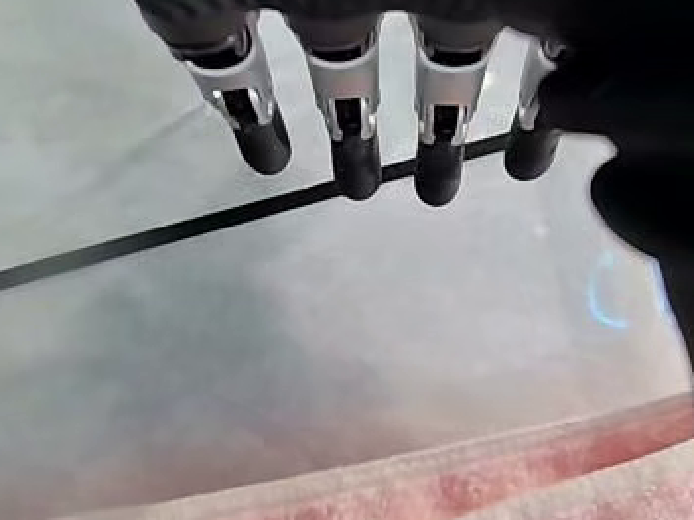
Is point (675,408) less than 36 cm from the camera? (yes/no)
yes
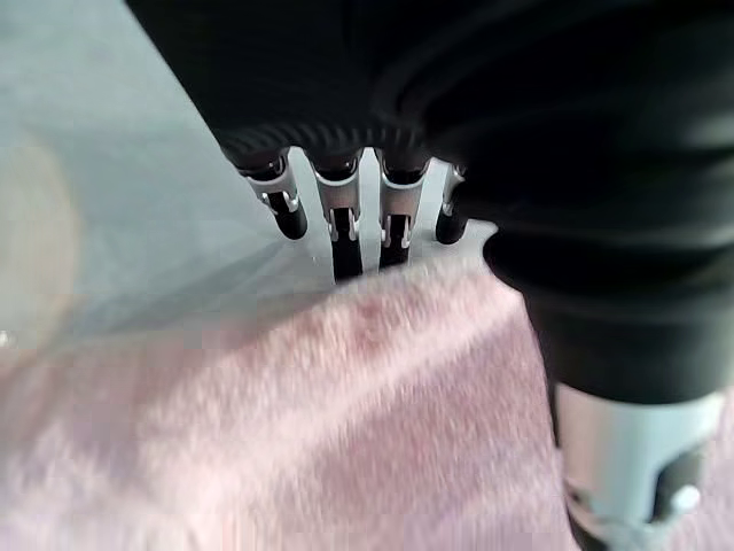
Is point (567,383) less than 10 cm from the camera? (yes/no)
yes
